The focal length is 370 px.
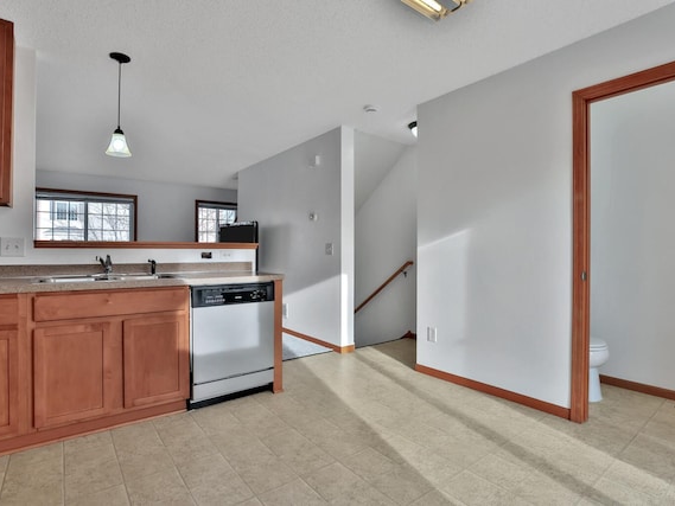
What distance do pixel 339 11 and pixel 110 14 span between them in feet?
4.25

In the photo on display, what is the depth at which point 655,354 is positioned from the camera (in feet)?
8.95

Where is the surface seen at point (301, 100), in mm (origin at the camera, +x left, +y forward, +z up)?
(314, 3325, 1358)

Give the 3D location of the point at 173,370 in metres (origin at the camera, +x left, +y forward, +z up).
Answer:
(1.05, 2.42, -0.75)

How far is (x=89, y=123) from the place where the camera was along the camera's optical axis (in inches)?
161

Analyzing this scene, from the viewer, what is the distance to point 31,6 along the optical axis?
81.6 inches

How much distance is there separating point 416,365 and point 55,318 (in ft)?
8.71

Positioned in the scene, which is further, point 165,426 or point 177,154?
point 177,154

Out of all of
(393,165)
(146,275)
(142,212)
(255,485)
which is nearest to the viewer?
(255,485)

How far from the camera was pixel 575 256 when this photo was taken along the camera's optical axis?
231 centimetres

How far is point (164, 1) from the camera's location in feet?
6.62

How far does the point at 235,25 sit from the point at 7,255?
1.99 m

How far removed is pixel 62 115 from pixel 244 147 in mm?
1924

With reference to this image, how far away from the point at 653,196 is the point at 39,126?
19.3ft

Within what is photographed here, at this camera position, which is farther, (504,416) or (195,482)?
(504,416)

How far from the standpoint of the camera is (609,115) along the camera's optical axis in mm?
2964

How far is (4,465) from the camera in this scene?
1.89 m

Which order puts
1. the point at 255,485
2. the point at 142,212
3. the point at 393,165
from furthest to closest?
the point at 142,212 → the point at 393,165 → the point at 255,485

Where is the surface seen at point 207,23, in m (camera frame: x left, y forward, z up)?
(0.76, 2.20, 1.34)

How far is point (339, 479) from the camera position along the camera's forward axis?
5.74 feet

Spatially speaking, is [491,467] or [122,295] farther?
[122,295]

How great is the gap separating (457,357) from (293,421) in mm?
1403

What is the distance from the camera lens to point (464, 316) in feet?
9.66
